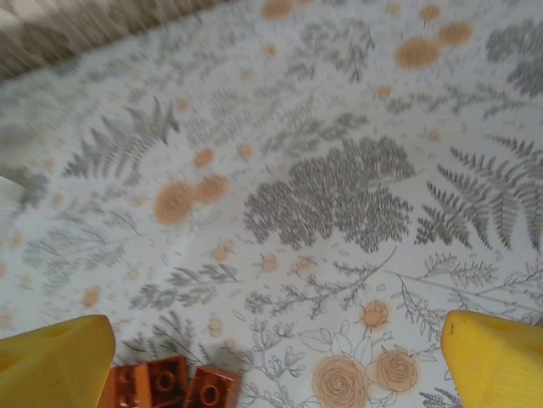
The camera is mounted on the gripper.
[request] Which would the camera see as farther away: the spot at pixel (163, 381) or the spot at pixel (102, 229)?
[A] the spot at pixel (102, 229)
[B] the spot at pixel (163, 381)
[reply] A
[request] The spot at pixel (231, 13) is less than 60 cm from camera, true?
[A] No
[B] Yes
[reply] B
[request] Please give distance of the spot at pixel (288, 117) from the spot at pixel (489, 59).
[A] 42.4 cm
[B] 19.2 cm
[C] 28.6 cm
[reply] B
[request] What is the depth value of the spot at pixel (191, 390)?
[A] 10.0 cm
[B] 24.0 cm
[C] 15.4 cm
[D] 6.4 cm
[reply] B
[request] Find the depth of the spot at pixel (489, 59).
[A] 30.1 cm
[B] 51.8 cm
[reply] A
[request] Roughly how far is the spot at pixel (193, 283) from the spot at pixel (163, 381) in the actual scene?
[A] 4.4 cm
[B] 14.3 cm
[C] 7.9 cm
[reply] C
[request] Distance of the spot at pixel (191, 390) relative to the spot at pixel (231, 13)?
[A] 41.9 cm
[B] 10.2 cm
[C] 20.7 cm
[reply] A
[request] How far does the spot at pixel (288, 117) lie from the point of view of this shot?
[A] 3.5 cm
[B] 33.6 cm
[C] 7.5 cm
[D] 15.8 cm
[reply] B
